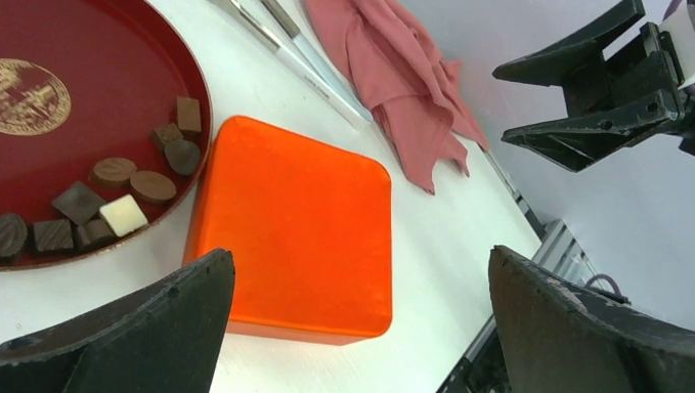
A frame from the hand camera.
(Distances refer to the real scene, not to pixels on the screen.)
Please compute the straight-line distance between the spot at (x=674, y=251) and the spot at (x=58, y=225). No need to be exact. Estimated: 82 cm.
Looking at this photo, is the spot at (x=162, y=235) or the spot at (x=674, y=332) farther from where the picture was taken? Probably the spot at (x=162, y=235).
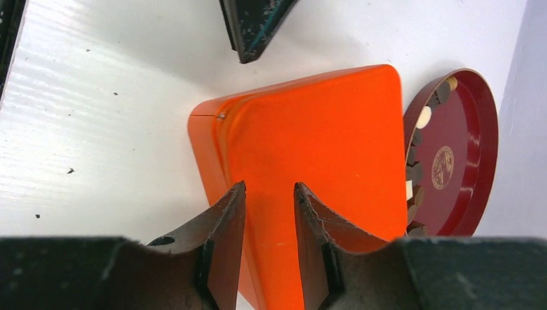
Please compute the straight-line distance between the spot at (x=89, y=13) and the spot at (x=33, y=101). No need to be exact. Estimated: 6 cm.
Looking at this photo, is the spot at (x=91, y=116) or the spot at (x=168, y=139) farther from where the picture was taken? Probably the spot at (x=168, y=139).
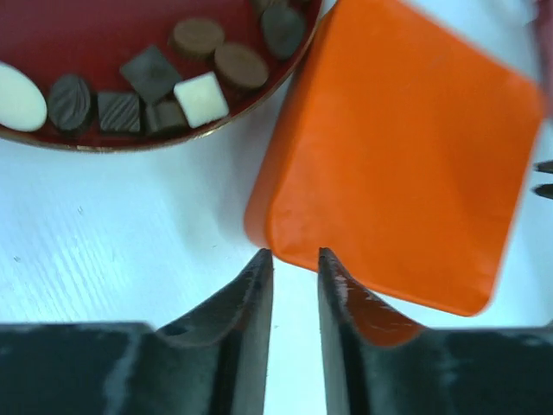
Please compute the straight-line distance between the spot at (x=214, y=184) and the spot at (x=413, y=47). No need to be exact. Estimated: 16 cm.
Looking at this photo, is the spot at (x=346, y=102) or the spot at (x=214, y=184) farther from where the picture was taken? Probably the spot at (x=214, y=184).
